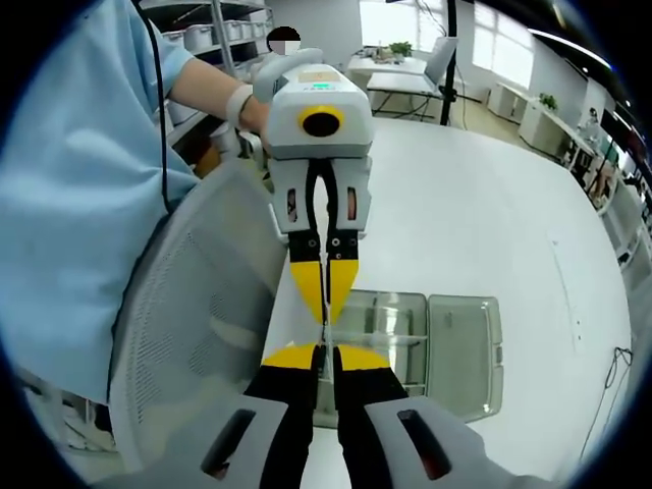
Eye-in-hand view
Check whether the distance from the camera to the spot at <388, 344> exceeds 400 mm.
no
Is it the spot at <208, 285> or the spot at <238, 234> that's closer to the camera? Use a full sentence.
Of the spot at <208, 285> and the spot at <238, 234>, the lower depth value goes to the spot at <208, 285>.
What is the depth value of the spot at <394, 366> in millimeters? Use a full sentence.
The spot at <394, 366> is at a depth of 229 mm.
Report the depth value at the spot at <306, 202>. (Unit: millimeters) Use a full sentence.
In this image, the depth of the spot at <306, 202> is roughly 156 mm.
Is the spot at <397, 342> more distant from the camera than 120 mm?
yes
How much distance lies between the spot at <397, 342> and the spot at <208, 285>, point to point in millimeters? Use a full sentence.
From the spot at <397, 342> to the spot at <208, 285> it is 264 mm.
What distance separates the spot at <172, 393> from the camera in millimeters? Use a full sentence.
The estimated depth of the spot at <172, 393> from the camera is 164 mm.
